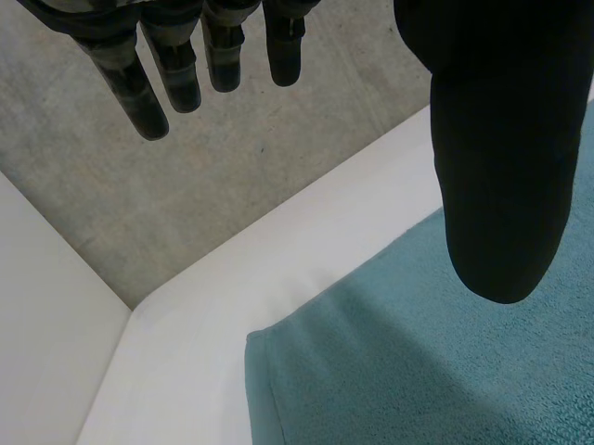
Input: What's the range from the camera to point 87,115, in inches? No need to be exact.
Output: 22in
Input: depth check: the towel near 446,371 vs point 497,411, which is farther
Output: the towel near 446,371
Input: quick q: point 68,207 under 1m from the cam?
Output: yes
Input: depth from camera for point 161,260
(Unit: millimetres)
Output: 659mm
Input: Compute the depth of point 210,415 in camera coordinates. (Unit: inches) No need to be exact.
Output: 11in
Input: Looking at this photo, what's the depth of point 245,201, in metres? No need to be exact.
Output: 0.67m
